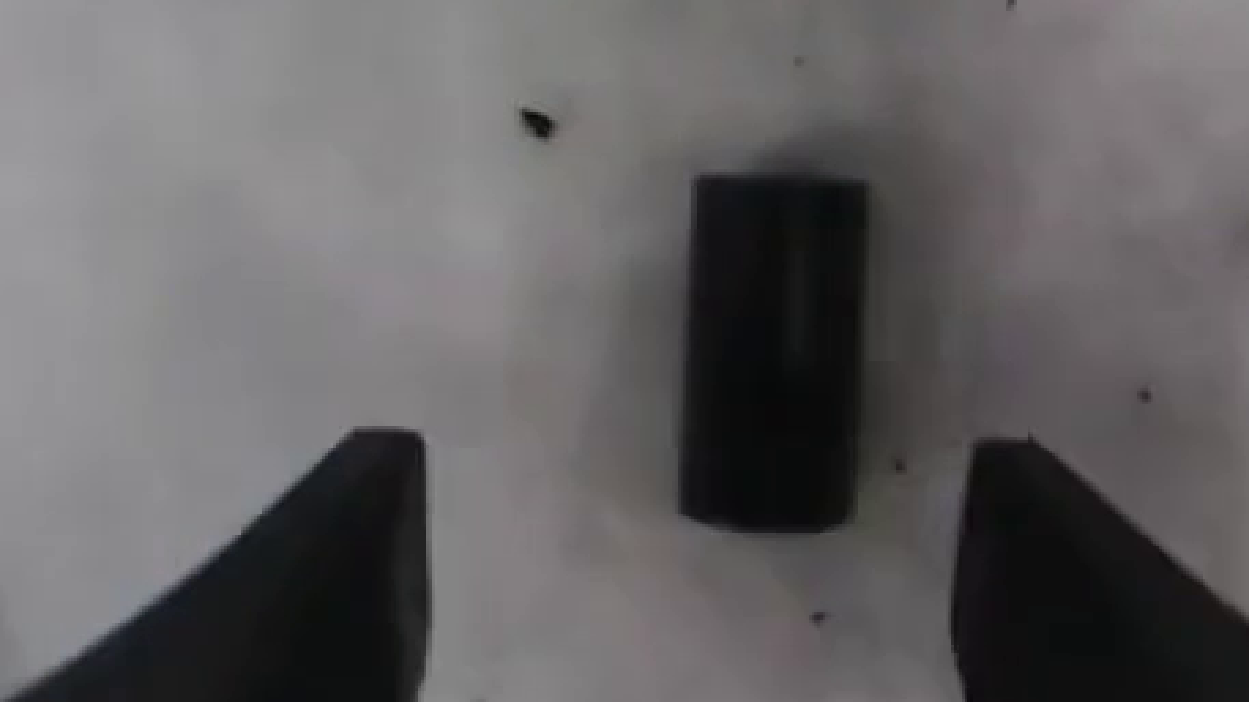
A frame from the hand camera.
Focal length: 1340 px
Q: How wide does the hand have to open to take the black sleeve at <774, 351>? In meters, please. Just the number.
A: 0.018
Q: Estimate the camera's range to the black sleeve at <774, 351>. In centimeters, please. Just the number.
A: 13.3
